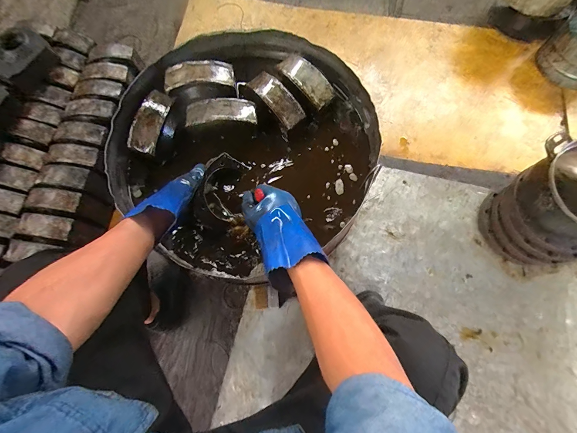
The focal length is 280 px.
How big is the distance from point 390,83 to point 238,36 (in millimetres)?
712

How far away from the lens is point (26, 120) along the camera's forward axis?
899 millimetres

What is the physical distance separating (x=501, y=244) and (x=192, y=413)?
3.406 feet

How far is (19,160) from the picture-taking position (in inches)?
35.77

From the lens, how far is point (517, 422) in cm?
79.1

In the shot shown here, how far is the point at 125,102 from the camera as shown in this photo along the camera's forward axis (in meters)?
0.645

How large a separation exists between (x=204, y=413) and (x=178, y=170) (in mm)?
687

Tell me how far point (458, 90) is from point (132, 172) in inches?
47.87

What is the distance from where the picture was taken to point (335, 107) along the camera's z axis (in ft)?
2.265

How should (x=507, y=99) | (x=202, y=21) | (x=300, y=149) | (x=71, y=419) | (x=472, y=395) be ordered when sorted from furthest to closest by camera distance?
(x=202, y=21) → (x=507, y=99) → (x=472, y=395) → (x=300, y=149) → (x=71, y=419)

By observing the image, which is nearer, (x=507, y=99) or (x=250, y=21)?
(x=507, y=99)

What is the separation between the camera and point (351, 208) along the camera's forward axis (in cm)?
62.8

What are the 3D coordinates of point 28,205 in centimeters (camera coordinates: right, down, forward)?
(-76.1, -3.2, 83.2)

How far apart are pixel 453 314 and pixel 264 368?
23.50 inches

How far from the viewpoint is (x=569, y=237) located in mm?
737

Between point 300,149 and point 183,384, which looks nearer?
point 300,149

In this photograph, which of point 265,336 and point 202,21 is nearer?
point 265,336

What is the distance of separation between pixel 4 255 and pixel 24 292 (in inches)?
27.45

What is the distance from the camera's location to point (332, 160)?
0.668 m

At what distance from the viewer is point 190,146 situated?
68.4 centimetres

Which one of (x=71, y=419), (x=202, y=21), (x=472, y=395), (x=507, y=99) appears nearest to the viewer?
(x=71, y=419)

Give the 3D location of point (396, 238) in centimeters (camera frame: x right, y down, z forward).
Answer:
(35.2, 7.4, 93.0)

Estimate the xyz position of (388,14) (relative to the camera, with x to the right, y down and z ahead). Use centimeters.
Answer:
(44.8, -90.8, 128.0)
